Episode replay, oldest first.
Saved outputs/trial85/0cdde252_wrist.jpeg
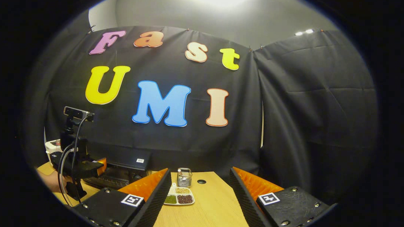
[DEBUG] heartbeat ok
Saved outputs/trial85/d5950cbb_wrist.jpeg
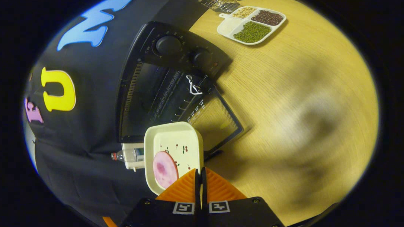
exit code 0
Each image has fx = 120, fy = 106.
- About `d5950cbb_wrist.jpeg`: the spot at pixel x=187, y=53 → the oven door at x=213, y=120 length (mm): 142
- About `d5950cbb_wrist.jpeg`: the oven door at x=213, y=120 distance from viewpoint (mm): 226
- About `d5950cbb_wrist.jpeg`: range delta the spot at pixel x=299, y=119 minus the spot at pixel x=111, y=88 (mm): -337
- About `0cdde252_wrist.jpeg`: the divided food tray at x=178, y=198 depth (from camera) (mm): 371
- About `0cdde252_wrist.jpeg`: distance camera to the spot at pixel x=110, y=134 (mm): 567
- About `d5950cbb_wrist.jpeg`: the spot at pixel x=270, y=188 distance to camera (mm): 142
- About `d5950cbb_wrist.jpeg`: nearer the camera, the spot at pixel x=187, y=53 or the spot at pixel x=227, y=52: spot at pixel x=187, y=53
